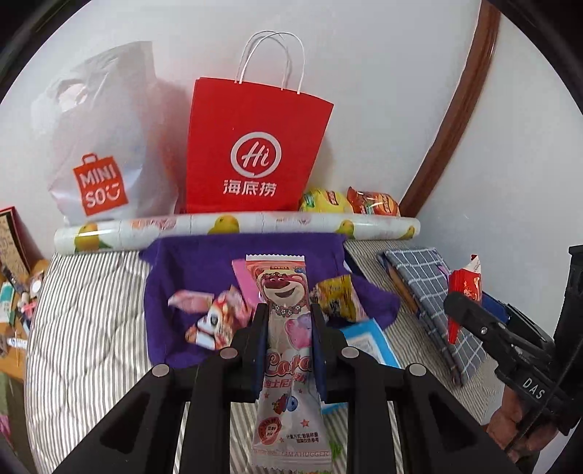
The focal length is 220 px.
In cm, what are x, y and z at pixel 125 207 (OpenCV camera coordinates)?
(-26.0, -7.5, 28.5)

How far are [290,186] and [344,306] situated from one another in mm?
238

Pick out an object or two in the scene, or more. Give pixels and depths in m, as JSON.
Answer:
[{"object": "purple cloth", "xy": [190, 266], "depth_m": 0.331}]

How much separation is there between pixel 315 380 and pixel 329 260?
1.153 ft

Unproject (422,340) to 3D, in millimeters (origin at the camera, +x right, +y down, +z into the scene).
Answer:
(254, 163, 343)

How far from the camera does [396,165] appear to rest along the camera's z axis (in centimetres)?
59.4

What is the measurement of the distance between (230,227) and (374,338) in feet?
0.900

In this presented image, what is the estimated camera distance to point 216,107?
261 mm

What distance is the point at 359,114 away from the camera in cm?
44.1

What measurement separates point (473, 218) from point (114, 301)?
86.7 centimetres

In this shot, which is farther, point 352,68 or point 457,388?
point 352,68

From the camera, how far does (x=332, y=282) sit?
30.9 centimetres

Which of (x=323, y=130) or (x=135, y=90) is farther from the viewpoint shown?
(x=323, y=130)

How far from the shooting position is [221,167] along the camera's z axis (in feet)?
1.113

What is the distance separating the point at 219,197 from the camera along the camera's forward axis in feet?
1.251

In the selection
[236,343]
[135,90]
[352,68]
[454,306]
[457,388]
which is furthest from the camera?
[352,68]

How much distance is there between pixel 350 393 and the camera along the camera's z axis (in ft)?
0.203

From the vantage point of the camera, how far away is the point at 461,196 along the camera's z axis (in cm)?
52.8
